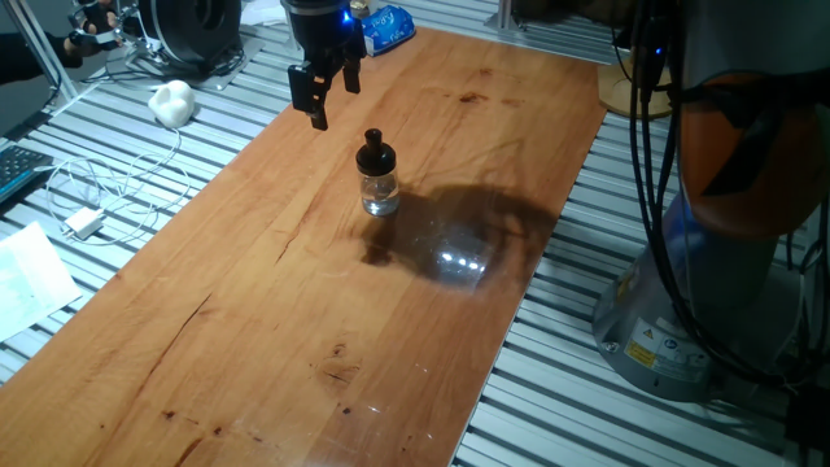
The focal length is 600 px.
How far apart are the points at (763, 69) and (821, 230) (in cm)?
15.7
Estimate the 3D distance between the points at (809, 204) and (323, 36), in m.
0.533
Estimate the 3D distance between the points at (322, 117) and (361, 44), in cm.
11.9
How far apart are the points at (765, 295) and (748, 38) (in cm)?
31.8
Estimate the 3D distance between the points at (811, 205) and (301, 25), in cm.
55.8
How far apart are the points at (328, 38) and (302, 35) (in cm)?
3.2
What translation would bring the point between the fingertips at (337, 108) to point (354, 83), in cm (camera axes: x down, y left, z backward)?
-3.8, -2.3, -1.2
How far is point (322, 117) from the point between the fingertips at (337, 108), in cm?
5.5
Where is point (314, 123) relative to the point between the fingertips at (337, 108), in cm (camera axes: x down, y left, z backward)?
2.9, 2.6, 4.0
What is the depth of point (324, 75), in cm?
76.1
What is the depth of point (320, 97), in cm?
76.9
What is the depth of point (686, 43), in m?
0.491
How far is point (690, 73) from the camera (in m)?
0.493
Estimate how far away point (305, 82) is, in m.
0.729
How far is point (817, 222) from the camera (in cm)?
49.7
